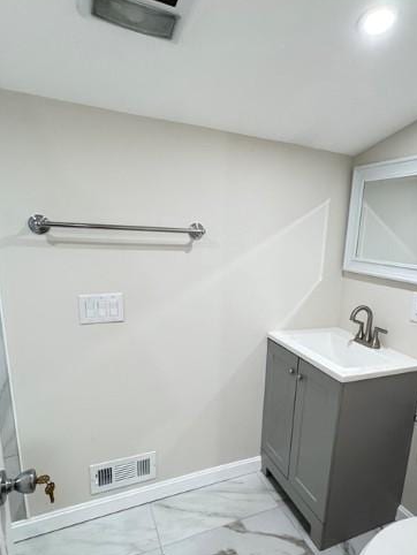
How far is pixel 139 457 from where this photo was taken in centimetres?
184

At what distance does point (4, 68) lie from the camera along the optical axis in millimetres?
1383

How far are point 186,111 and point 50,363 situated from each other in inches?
47.4

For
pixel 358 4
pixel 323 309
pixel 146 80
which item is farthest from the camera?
pixel 323 309

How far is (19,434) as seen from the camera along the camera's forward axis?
164 cm

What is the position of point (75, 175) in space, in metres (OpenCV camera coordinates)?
(-0.51, -0.39, 1.60)

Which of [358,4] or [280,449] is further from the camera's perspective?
[280,449]

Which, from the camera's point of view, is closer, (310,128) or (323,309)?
(310,128)

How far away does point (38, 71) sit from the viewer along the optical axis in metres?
1.40

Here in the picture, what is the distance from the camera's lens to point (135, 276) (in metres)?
1.73

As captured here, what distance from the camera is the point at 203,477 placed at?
197 centimetres

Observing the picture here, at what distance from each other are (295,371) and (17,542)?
4.90ft

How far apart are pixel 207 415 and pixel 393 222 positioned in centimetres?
142

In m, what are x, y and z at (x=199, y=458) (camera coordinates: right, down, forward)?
(-0.04, 1.02, 1.97)

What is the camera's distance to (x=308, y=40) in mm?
1235

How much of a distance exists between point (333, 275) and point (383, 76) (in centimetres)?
102

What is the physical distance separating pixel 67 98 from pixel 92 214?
0.42 meters

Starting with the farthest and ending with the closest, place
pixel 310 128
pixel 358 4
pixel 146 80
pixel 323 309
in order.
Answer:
pixel 323 309 → pixel 310 128 → pixel 146 80 → pixel 358 4

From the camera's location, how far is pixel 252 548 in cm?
155

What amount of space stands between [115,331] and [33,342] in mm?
323

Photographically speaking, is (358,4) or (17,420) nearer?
(358,4)

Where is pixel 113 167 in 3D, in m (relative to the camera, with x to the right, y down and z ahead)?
(-0.37, -0.44, 1.64)

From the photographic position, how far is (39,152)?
1.55 m
